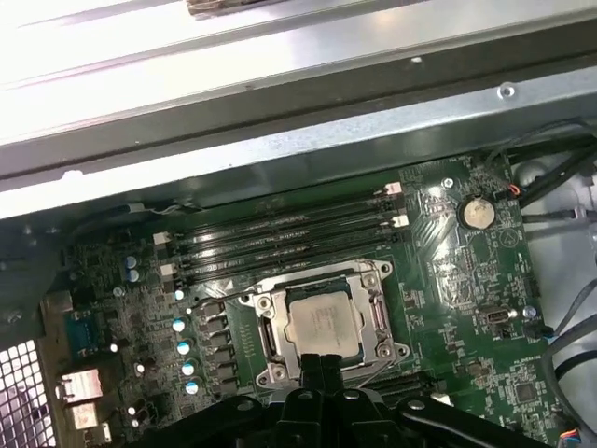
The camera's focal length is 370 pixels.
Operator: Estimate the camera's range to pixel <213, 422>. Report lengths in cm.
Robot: 10.2 cm
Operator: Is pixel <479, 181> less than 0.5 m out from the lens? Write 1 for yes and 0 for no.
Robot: 1
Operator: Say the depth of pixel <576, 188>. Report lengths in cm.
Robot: 25.9 cm
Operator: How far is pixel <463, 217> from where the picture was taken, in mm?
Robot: 239 mm
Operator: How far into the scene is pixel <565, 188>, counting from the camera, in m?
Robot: 0.259 m
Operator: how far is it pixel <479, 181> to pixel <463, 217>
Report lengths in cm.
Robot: 2.7 cm
